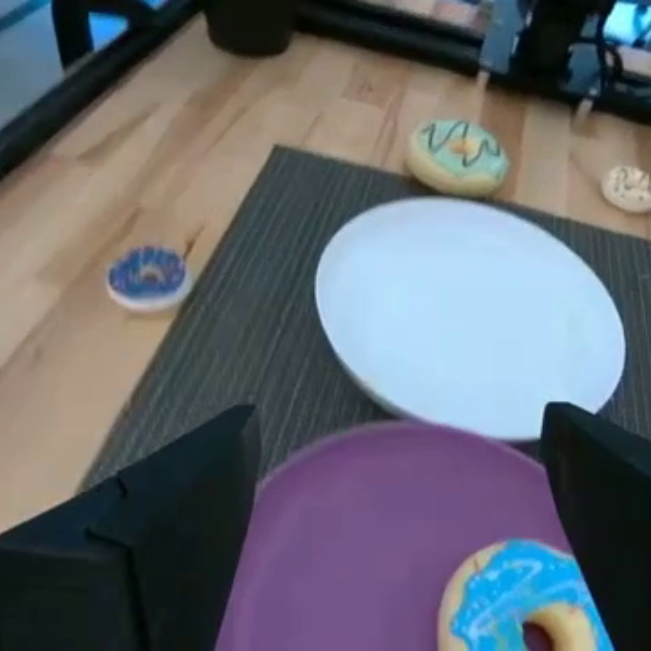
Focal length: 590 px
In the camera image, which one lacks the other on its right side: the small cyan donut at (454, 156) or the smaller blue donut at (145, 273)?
the small cyan donut
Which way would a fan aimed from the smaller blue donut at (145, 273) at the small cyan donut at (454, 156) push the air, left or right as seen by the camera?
right
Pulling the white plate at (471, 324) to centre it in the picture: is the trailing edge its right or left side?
right
